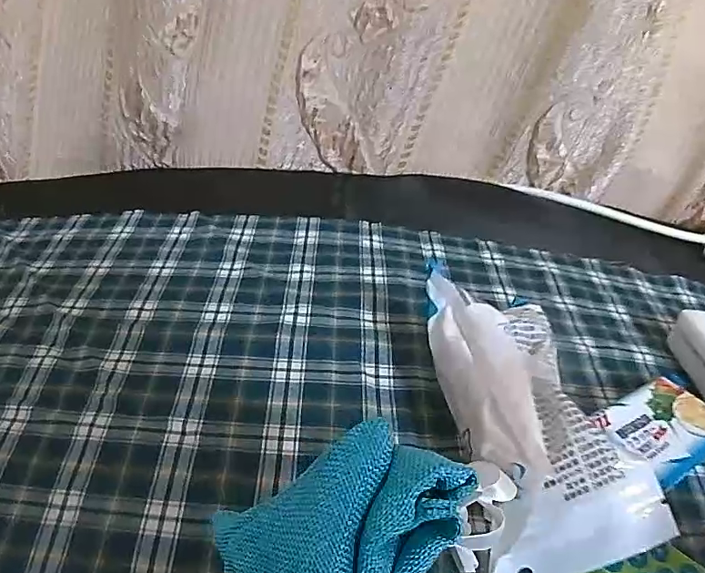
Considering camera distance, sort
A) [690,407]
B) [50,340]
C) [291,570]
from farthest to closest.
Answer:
1. [50,340]
2. [690,407]
3. [291,570]

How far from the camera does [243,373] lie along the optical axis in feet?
0.787

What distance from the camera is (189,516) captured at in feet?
0.580

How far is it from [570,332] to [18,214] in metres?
0.372

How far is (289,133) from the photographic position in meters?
0.404

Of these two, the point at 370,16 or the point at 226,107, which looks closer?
the point at 370,16

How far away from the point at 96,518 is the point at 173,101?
11.47 inches

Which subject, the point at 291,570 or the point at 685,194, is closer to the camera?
the point at 291,570

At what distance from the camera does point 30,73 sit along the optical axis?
1.113ft

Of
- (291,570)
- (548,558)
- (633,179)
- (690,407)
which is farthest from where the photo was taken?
(633,179)

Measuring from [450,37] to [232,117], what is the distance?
16.0cm

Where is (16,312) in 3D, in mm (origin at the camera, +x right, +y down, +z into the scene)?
(-177, 3, 262)

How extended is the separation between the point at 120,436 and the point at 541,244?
29.8cm

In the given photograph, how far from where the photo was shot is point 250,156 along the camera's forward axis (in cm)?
41.2

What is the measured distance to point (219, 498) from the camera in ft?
0.603

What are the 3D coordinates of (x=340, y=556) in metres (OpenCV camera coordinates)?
(-0.002, 0.052, 0.100)

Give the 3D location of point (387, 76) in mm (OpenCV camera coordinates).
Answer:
(24, -150, 375)

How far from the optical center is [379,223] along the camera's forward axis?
1.205 feet

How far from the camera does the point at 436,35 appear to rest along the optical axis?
35.5 centimetres

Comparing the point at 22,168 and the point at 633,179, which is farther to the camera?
the point at 633,179

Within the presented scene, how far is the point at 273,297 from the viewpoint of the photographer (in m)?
0.287

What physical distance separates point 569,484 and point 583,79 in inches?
12.30

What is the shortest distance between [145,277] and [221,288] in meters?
0.045
